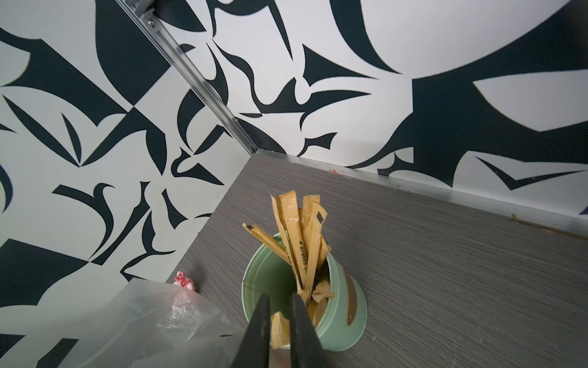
**Question:** Determine the axial distance between the fingertips and the mint-green round holder at (268, 277).
A) 26.6 centimetres
B) 2.6 centimetres
C) 5.6 centimetres
D) 12.2 centimetres
**Answer:** D

**Question:** Quick one: lateral offset from the jaws to the mint-green round holder at (268, 277)?
A) right: 2.0 centimetres
B) left: 2.0 centimetres
**Answer:** B

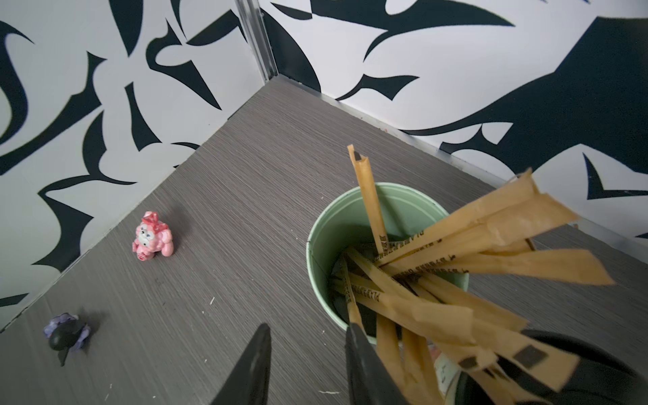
**Question:** Determine the axial distance between the fingertips and the brown paper-wrapped stick at (541, 214).
A) 1.4 centimetres
B) 0.8 centimetres
C) 2.4 centimetres
**Answer:** C

**Question:** Quick one: lateral offset from the jaws to the brown paper-wrapped stick at (541, 214)?
A) left: 9.9 centimetres
B) right: 9.9 centimetres
**Answer:** B

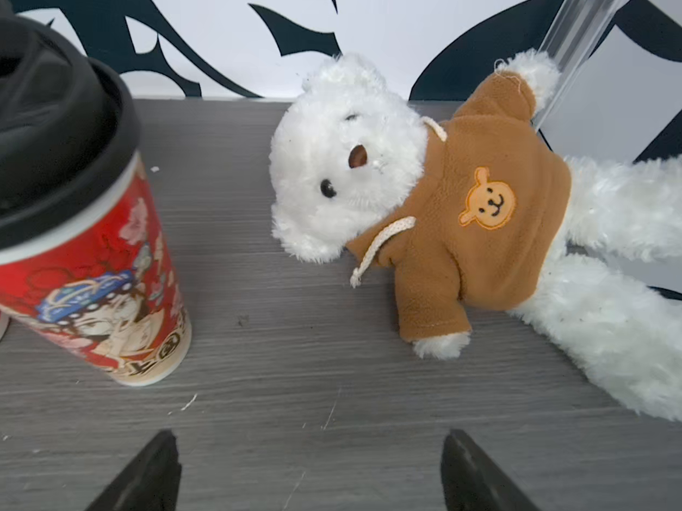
**Question:** Determine the axial distance between the fingertips and the white teddy bear at (458, 203).
A) 16.3 centimetres
B) 46.4 centimetres
C) 27.5 centimetres
D) 78.4 centimetres
**Answer:** A

**Question:** Quick one: lateral offset from the jaws to the white teddy bear at (458, 203)?
A) right: 9.1 centimetres
B) left: 9.1 centimetres
**Answer:** A

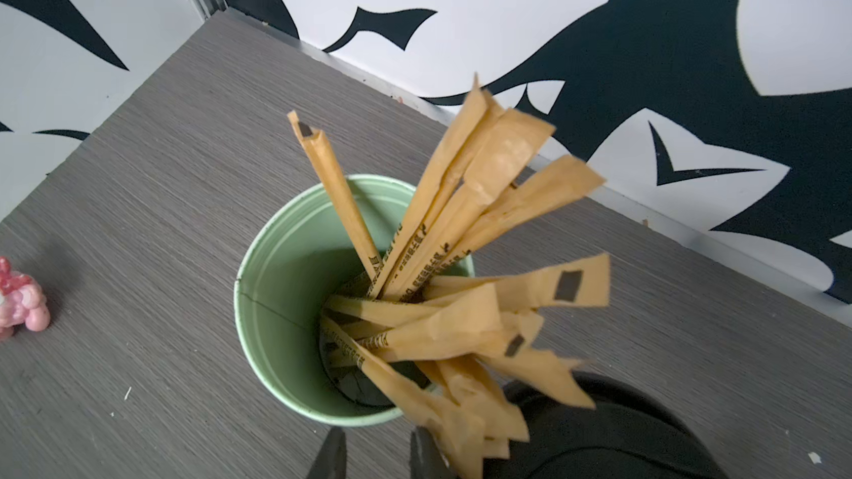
**Question:** Determine the axial distance between the fingertips and the brown paper-wrapped stick at (313, 139).
A) 18.0 centimetres
B) 8.3 centimetres
**Answer:** B

**Question:** Quick one: lateral offset from the jaws to the brown paper-wrapped stick at (313, 139)?
A) left: 3.1 centimetres
B) right: 3.1 centimetres
**Answer:** A

